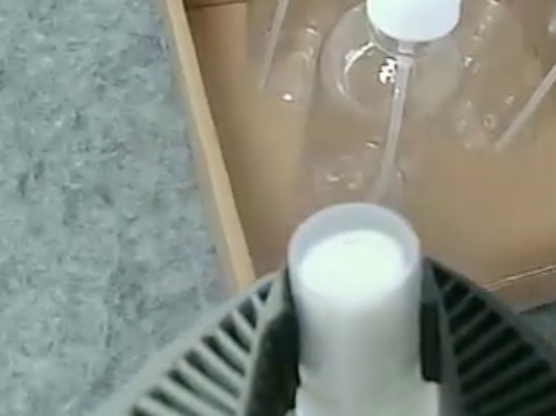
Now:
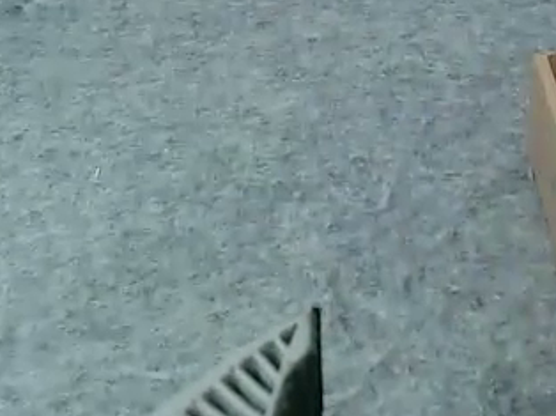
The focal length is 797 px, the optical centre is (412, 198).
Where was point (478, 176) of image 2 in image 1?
[107, 44]
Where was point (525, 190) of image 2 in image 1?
[158, 61]
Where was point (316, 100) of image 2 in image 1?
out of view
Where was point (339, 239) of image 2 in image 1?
out of view
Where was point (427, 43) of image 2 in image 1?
out of view
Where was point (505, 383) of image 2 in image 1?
[132, 285]
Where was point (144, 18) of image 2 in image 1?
out of view
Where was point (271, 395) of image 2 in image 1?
on the gripper
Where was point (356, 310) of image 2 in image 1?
out of view
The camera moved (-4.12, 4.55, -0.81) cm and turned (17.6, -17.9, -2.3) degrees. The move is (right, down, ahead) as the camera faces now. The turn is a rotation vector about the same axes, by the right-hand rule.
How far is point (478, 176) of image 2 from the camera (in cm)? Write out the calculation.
Same point in image 1: (107, 44)
Lens distortion: small
Corrected for the turn = (107, 44) rotated by (-17.6, 17.9, 2.3) degrees = (374, 289)
Disparity in y = 289 − 176 = 113 px
Pixels from centre = 289 − 198 = 91 px
Depth = (focal length × move down − pixels from centre × move ahead) ÷ disparity = (797 × 4.55 − 91 × (-0.81)) ÷ 113 = (3626.35 − (-73.71)) ÷ 113 = 3700.06 ÷ 113 = 32.7 cm
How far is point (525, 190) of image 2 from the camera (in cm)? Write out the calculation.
Same point in image 1: (158, 61)
Lens distortion: small
Corrected for the turn = (158, 61) rotated by (-17.6, 17.9, 2.3) degrees = (418, 306)
Disparity in y = 306 − 190 = 116 px
Pixels from centre = 306 − 198 = 108 px
Depth = (focal length × move down − pixels from centre × move ahead) ÷ disparity = (797 × 4.55 − 108 × (-0.81)) ÷ 116 = (3626.35 − (-87.48)) ÷ 116 = 3713.83 ÷ 116 = 32.0 cm
